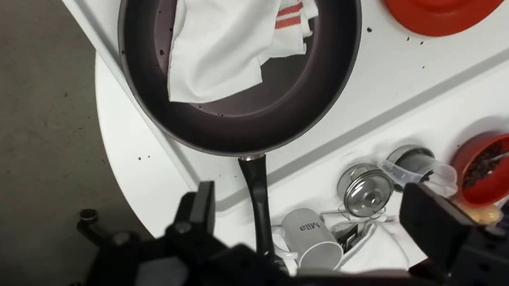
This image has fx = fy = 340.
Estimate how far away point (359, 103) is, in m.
0.57
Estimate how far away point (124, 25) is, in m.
0.39
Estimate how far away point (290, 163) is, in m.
0.59
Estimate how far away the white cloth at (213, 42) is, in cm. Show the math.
Actual size ≈ 12.1 cm
Edge pixels: (172, 38), (266, 48)
Apparent size = sqrt((266 - 172)^2 + (48 - 38)^2) = 95 px
Depth = focal length * actual size / apparent size = 340 * 12.1 / 95 = 43.3 cm
